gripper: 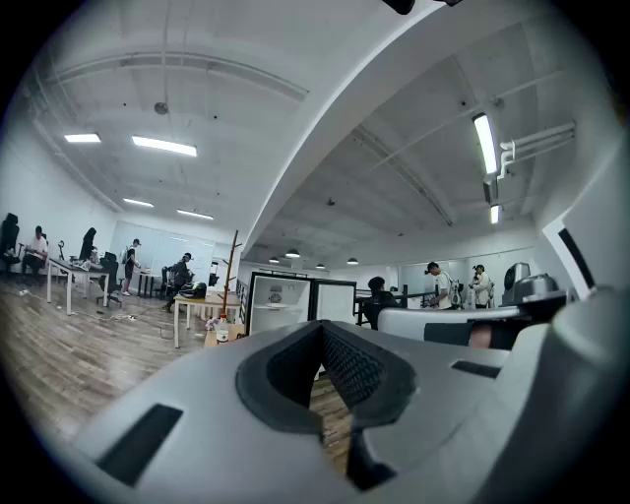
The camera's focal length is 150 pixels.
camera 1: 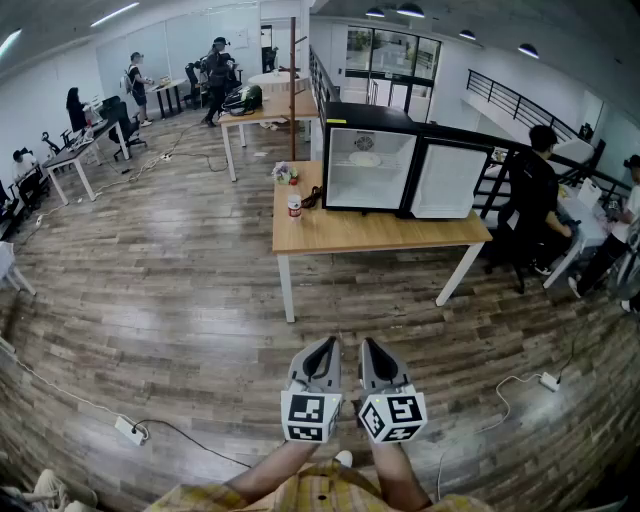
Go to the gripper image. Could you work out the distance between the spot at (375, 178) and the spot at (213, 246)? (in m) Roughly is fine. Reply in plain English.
Taking depth into account, the spot at (375, 178) and the spot at (213, 246) are 5.2 m apart.
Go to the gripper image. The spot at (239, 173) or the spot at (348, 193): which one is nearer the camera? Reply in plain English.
Between the spot at (348, 193) and the spot at (239, 173), the nearer to the camera turns out to be the spot at (239, 173).
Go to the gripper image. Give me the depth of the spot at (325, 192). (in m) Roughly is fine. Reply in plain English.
The camera is separated from the spot at (325, 192) by 3.6 m.
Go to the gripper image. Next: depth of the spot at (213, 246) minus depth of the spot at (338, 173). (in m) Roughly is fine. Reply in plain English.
The difference in camera distance, the spot at (213, 246) minus the spot at (338, 173), is 1.4 m.
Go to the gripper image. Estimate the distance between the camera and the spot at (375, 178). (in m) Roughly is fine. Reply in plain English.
The spot at (375, 178) sits 3.0 m from the camera.
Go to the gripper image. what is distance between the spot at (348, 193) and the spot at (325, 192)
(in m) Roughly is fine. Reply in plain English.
Going straight from the spot at (348, 193) to the spot at (325, 192) covers 0.6 m.
